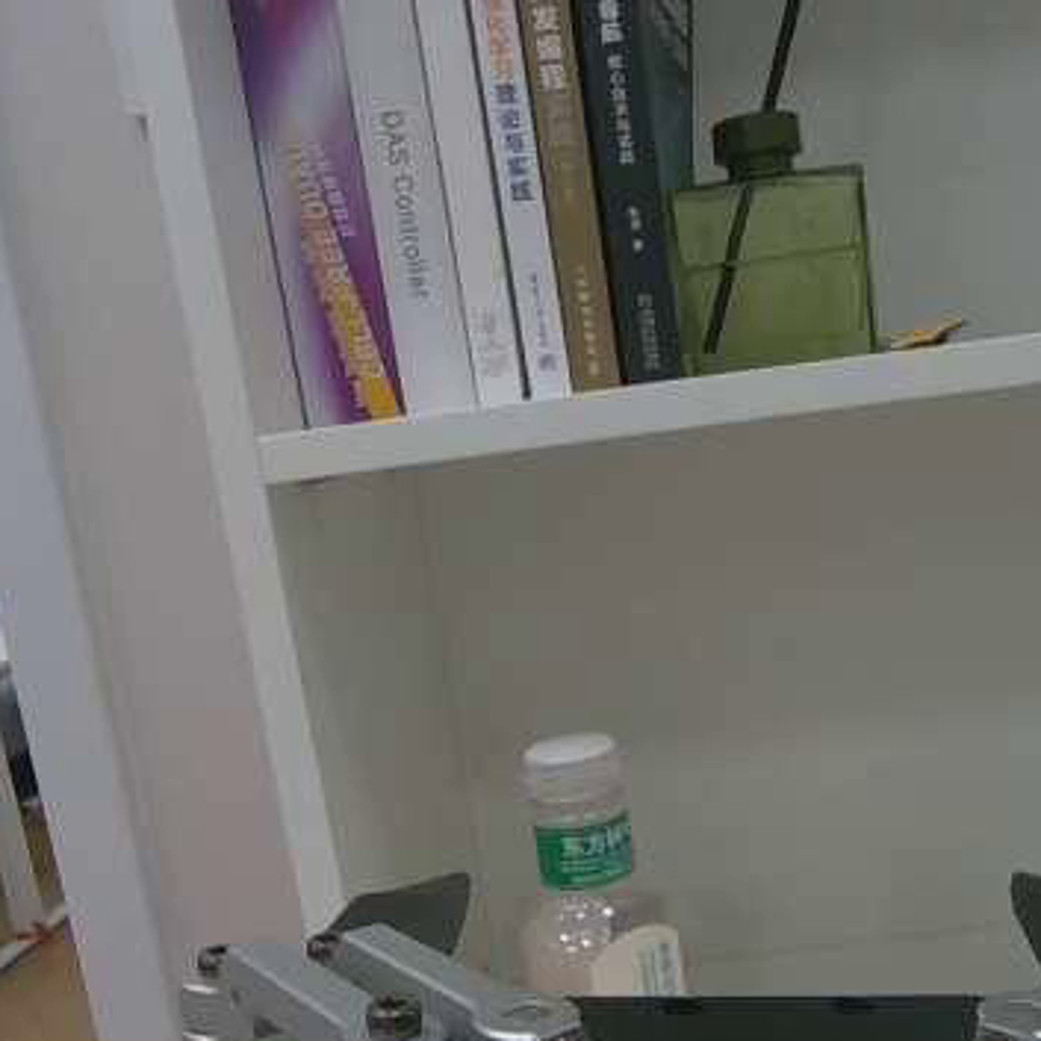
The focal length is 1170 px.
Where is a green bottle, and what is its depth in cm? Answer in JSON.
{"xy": [800, 296], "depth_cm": 53.0}
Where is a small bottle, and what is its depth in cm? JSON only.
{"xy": [597, 939], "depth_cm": 47.6}
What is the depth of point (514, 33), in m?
0.45
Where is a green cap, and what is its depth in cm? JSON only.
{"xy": [753, 143], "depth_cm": 52.0}
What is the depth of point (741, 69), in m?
0.63
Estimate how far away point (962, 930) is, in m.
0.72
